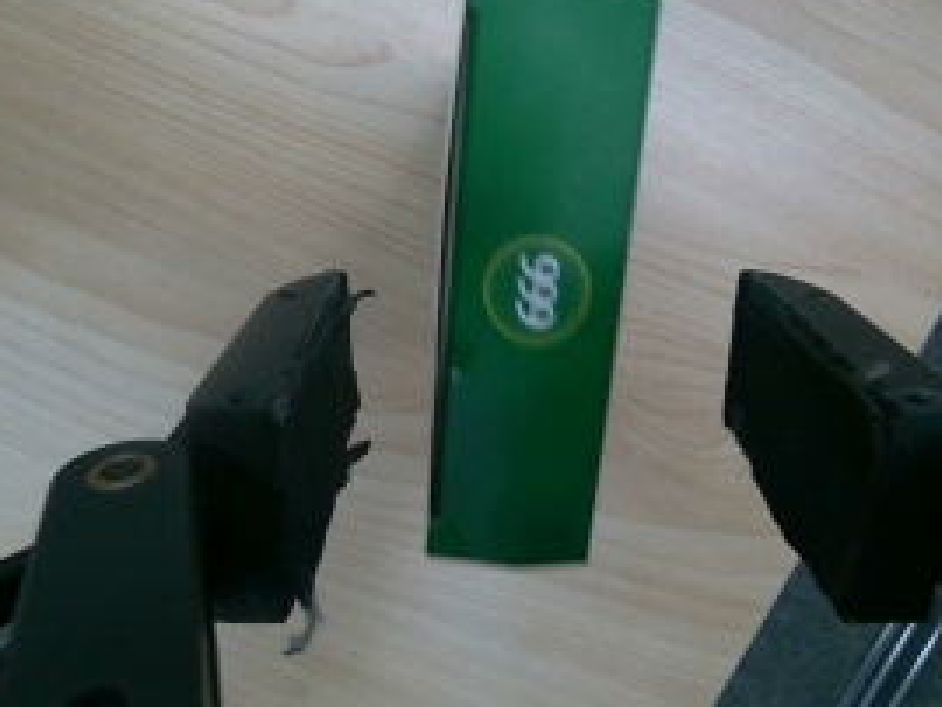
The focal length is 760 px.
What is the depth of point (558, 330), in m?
0.115
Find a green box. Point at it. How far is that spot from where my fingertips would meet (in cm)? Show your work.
Where the fingertips would meet: at (541, 330), depth ≈ 11.2 cm
Green box: at (558, 29), depth ≈ 10.5 cm
Ahead = object depth - fingertip depth = 10.5 - 11.2 = -0.7 cm
Right of the fingertips ≈ 0.2 cm
Down from the fingertips ≈ -4.2 cm
Straight-line distance = sqrt(ahead^2 + right^2 + down^2) = sqrt((-0.7)^2 + 0.2^2 + (-4.2)^2) = 4.3 cm
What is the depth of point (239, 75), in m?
0.240
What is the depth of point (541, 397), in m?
0.117
